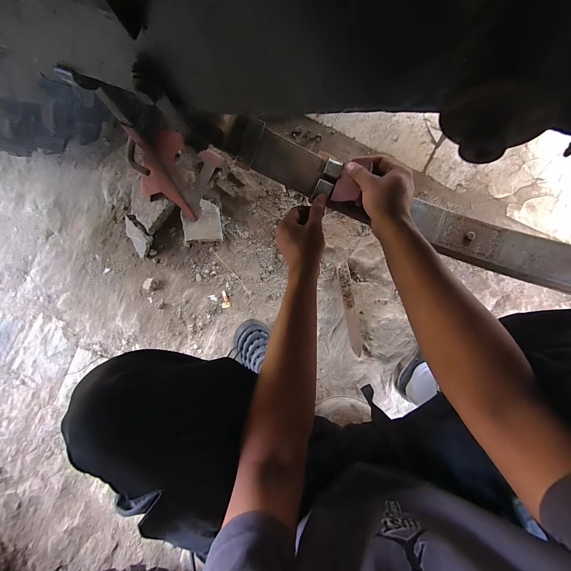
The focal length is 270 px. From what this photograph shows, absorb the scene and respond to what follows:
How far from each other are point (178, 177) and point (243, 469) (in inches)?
23.09

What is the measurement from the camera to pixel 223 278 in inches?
29.06

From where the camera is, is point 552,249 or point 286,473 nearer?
point 286,473

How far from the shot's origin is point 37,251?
0.787 meters

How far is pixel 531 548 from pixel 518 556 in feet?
0.037

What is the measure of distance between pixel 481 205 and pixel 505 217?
0.063 meters

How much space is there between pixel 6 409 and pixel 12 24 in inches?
35.77

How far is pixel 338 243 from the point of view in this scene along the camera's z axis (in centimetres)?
69.5

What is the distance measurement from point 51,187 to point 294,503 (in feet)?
3.282

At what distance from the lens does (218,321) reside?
0.731 m

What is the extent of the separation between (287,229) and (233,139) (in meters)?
0.151

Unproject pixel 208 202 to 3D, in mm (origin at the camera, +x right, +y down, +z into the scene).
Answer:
(-202, -219, 719)

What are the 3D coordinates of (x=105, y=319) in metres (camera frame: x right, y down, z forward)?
(-0.506, 0.094, 0.766)

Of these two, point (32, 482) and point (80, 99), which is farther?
point (32, 482)

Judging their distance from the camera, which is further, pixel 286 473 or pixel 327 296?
pixel 327 296

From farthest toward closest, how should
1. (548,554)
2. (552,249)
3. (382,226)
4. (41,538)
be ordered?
(41,538) → (552,249) → (382,226) → (548,554)

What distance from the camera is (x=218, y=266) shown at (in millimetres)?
741

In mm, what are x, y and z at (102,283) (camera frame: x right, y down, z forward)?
(-518, -6, 771)

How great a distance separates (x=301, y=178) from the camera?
44.1 cm

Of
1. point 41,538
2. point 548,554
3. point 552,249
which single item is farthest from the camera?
point 41,538

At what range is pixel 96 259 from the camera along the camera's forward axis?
77.5cm

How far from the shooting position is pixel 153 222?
719 millimetres

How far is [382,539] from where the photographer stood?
0.249m
